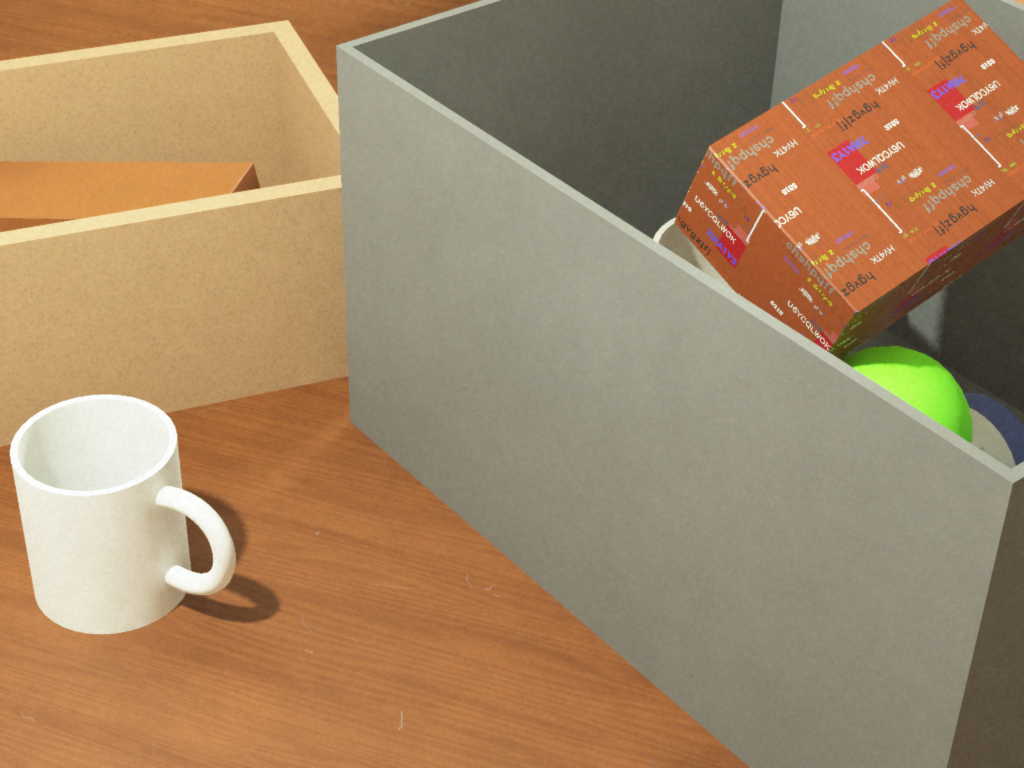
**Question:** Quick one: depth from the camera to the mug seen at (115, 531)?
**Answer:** about 82.6cm

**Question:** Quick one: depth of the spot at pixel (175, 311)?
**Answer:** about 96.2cm

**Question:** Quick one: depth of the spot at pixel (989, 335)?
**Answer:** about 100.8cm

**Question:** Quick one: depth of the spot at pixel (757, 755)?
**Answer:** about 79.4cm

